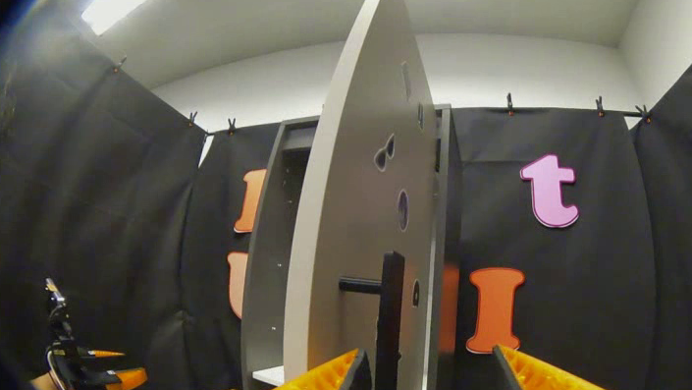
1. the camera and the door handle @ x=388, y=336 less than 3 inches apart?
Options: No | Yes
No
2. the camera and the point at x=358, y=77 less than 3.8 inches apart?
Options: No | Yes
No
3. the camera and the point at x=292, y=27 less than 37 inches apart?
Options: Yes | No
No
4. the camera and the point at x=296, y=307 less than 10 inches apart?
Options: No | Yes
Yes
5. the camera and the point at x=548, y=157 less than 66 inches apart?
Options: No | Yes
Yes
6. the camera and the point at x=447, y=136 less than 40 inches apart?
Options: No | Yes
Yes
